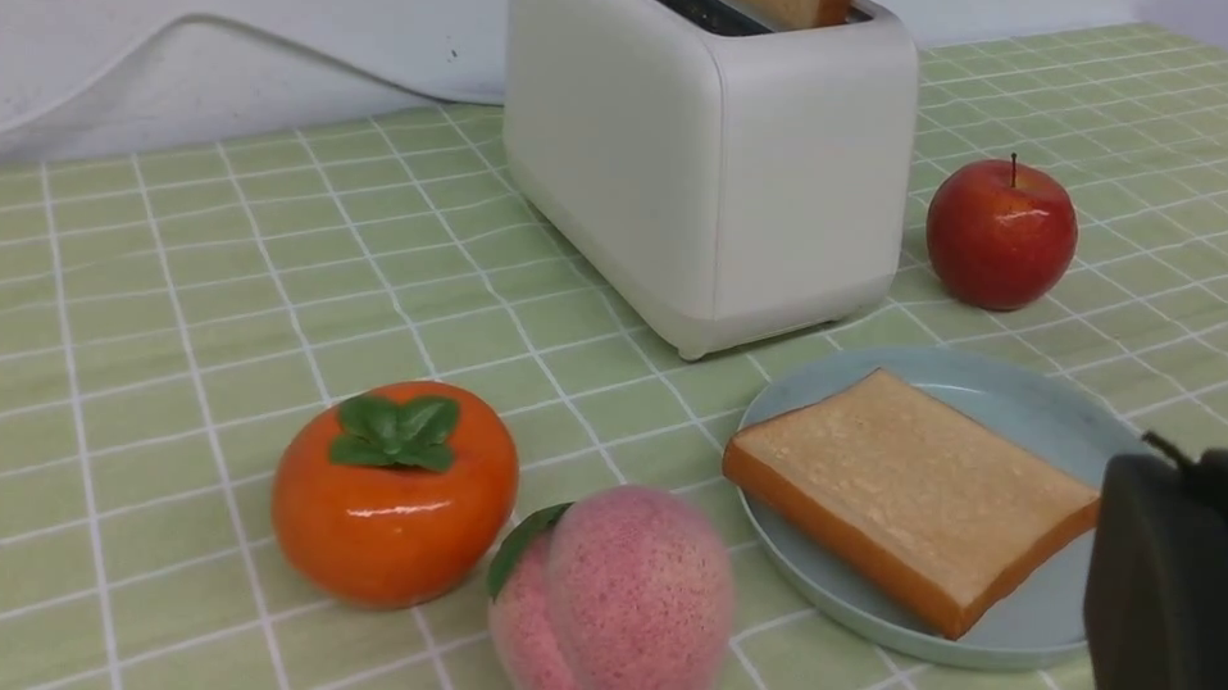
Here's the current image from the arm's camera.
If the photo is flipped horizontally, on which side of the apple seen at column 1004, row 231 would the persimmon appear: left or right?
right
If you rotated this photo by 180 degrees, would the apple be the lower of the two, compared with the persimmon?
yes
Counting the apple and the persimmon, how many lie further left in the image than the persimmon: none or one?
none
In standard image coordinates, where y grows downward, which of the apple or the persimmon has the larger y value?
the persimmon
